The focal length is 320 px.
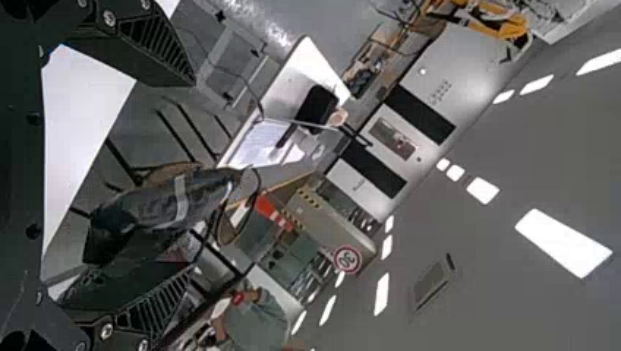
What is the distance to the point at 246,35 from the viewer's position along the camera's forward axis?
1197 mm

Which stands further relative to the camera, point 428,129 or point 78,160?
point 428,129

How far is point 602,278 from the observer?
79.52 inches

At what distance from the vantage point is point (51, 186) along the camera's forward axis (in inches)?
20.11

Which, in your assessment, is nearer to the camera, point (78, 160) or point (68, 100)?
point (68, 100)

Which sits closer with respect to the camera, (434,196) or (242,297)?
(242,297)

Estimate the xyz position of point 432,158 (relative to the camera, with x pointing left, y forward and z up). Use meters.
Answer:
(-3.511, 9.122, 0.452)

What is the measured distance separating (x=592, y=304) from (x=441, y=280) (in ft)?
6.59

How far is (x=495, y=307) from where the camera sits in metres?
2.69

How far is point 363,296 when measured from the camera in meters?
6.29

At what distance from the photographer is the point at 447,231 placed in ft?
16.32

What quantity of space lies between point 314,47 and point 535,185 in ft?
12.02

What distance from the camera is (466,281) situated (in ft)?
11.24

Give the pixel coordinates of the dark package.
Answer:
[164, 202]

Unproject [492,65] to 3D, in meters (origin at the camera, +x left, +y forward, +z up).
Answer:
(-5.047, 8.726, 3.042)

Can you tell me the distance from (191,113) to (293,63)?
1228 mm

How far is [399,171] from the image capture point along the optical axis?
365.96 inches

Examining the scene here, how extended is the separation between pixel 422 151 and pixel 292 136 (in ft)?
27.08
